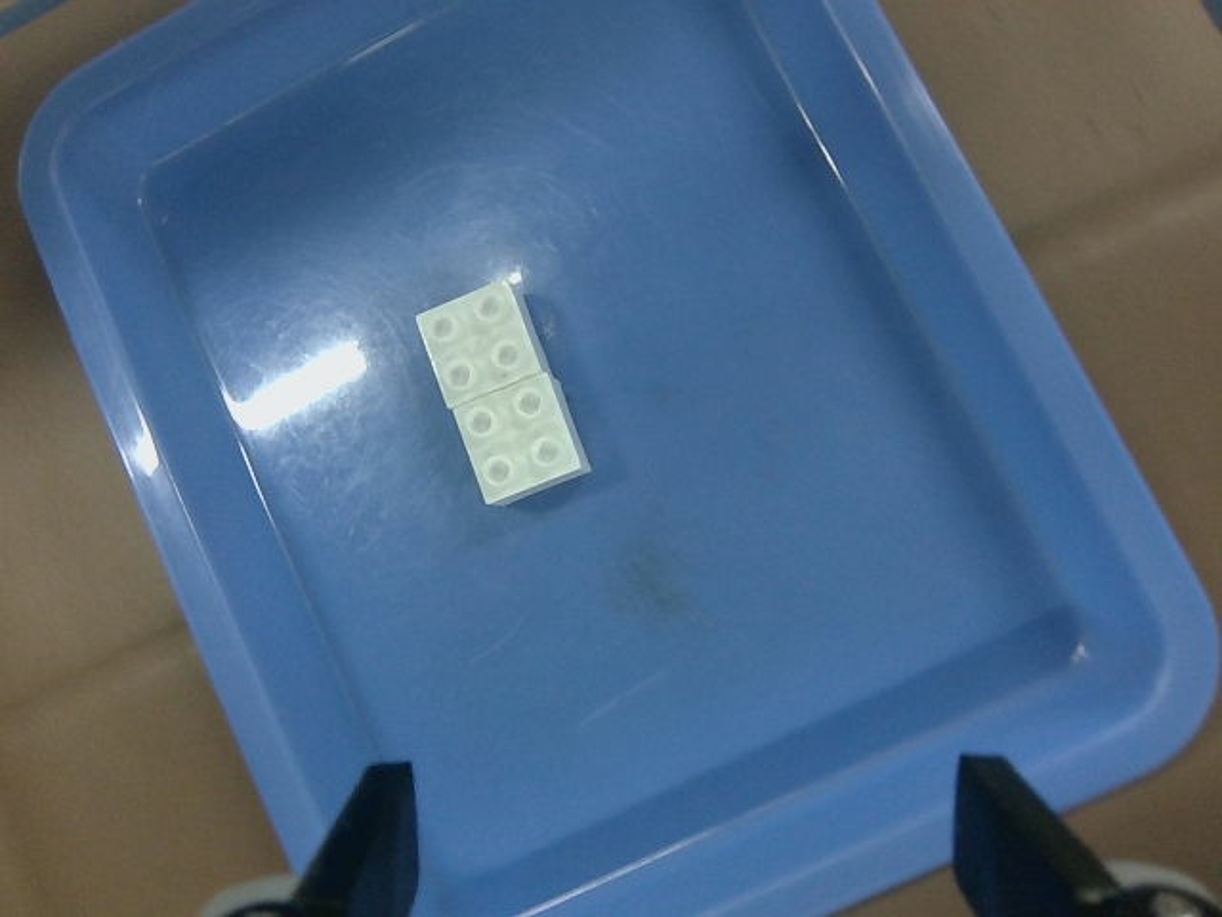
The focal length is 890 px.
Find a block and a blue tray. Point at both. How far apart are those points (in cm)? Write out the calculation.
Block: pixel (482, 342), depth ≈ 27.6 cm
Blue tray: pixel (863, 545), depth ≈ 27.3 cm
Difference in the image plane ≈ 13.3 cm
Depth difference = 27.6 − 27.3 = 0.3 cm
Straight-line distance = √(difference in the image plane² + depth difference²) = √(13.3² + 0.3²) = 13.3 cm
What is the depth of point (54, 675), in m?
0.307
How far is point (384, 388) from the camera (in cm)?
29.8
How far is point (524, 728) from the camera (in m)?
0.282
